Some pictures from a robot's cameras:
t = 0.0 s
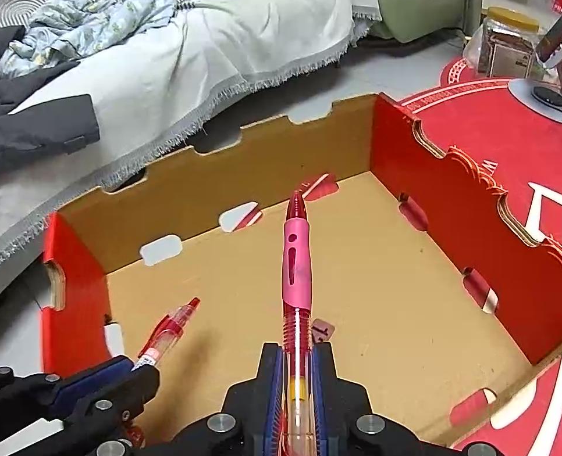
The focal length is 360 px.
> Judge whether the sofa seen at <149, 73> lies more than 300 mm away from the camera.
Yes
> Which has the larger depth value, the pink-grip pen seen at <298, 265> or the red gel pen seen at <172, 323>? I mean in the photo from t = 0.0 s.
red gel pen
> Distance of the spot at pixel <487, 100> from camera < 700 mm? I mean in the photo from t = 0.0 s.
Yes
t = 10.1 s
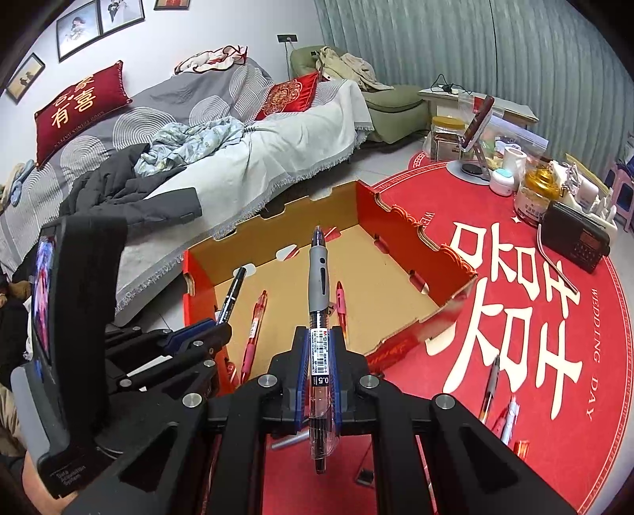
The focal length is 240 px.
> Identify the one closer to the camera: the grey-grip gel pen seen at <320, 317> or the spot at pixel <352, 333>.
grey-grip gel pen seen at <320, 317>
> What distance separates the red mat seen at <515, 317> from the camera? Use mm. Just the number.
251
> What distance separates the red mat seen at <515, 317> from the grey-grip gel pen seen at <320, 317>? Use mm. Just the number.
299
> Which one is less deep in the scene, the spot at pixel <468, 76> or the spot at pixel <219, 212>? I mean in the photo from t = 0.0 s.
spot at pixel <219, 212>
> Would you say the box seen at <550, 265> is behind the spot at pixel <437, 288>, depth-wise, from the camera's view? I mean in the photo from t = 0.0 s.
No
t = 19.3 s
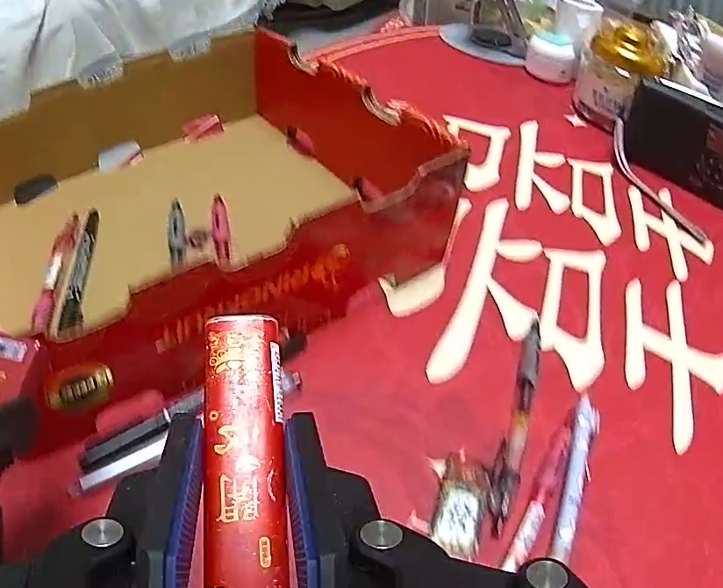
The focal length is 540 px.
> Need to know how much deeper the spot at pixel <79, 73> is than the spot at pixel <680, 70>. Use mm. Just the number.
471
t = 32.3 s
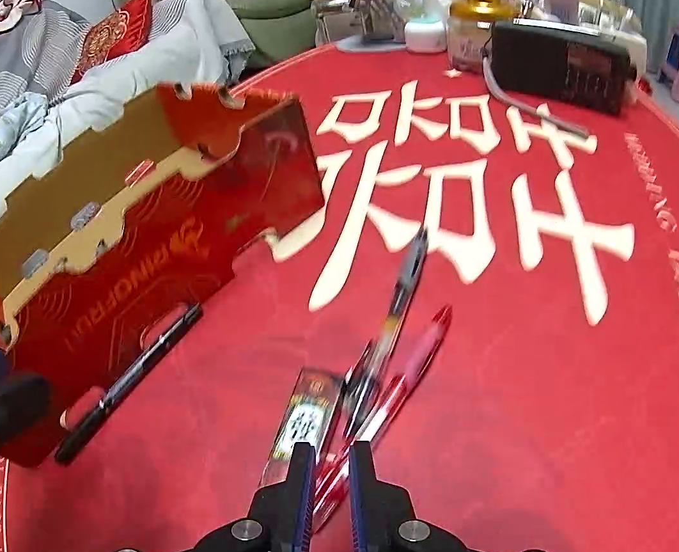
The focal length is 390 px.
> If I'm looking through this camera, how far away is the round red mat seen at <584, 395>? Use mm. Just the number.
163
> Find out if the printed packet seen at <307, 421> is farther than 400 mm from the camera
No
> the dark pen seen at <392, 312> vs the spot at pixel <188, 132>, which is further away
spot at pixel <188, 132>
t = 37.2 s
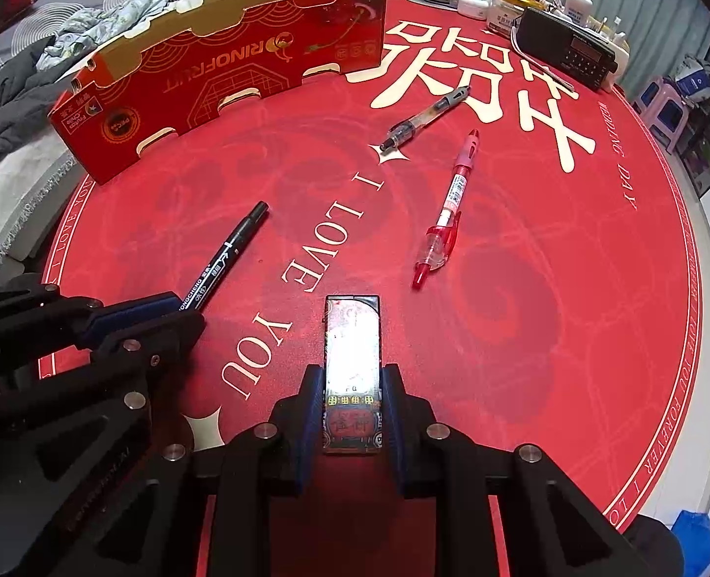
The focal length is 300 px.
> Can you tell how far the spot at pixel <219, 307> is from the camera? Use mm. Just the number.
140
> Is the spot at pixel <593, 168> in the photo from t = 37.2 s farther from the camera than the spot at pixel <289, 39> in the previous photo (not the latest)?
No
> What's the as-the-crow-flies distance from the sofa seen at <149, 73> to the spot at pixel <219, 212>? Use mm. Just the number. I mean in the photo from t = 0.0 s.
645
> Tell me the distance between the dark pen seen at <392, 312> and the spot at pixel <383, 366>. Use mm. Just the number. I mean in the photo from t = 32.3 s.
33
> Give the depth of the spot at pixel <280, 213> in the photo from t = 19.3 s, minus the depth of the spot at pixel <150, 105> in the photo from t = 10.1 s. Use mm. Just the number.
-511
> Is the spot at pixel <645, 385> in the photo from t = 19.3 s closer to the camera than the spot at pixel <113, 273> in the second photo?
No
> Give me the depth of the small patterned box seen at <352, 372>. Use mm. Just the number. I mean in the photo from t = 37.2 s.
117
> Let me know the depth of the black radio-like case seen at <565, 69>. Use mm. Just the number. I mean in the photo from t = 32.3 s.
338
